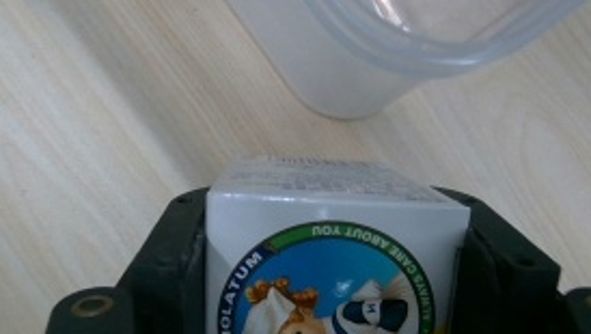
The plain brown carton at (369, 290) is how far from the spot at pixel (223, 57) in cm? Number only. plain brown carton not found
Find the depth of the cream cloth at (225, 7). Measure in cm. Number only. not in the image
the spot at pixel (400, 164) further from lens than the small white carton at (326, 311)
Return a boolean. true
